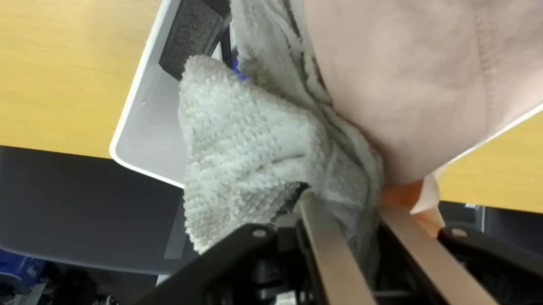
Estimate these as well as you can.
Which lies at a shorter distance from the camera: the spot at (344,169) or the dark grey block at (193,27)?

spot at (344,169)

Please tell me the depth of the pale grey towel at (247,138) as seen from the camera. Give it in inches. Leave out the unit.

5.6

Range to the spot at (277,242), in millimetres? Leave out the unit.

119

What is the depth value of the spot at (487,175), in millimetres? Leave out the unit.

656

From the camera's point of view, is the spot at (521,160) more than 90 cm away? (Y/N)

N

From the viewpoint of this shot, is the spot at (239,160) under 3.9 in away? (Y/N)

N

